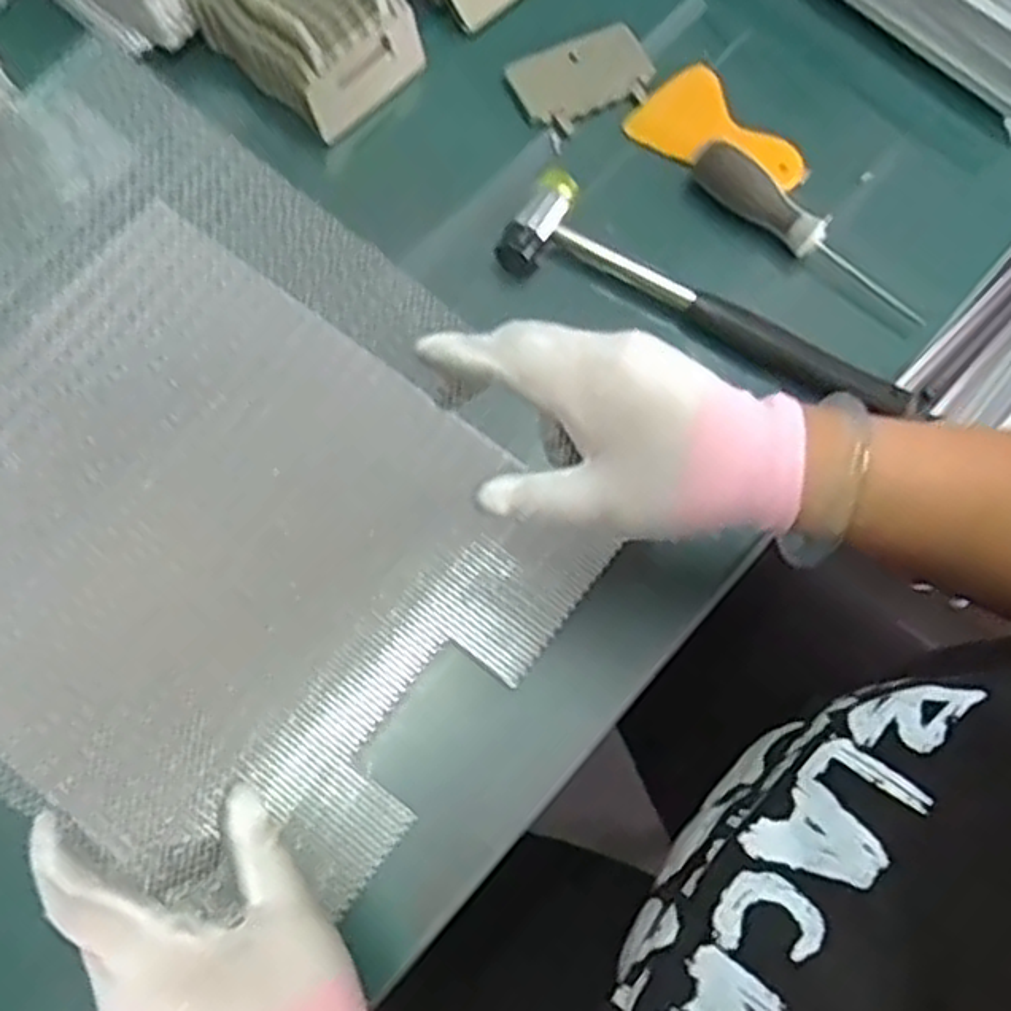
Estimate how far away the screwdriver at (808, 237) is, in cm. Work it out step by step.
Edges: (694, 160), (923, 320)
Physical size across the view ≈ 16.0 cm
Size in the image = √((923 − 694)² + (320 − 160)²) = 279 px
Focal length ≈ 990 px
Depth = focal length × physical size / size in the image = 990 × 16.0 / 279 = 56.8 cm
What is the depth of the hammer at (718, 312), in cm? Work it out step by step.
Edges: (538, 179), (912, 416)
Physical size across the view ≈ 24.8 cm
Size in the image = √((912 − 538)² + (416 − 179)²) = 443 px
Depth = focal length × physical size / size in the image = 990 × 24.8 / 443 = 55.4 cm
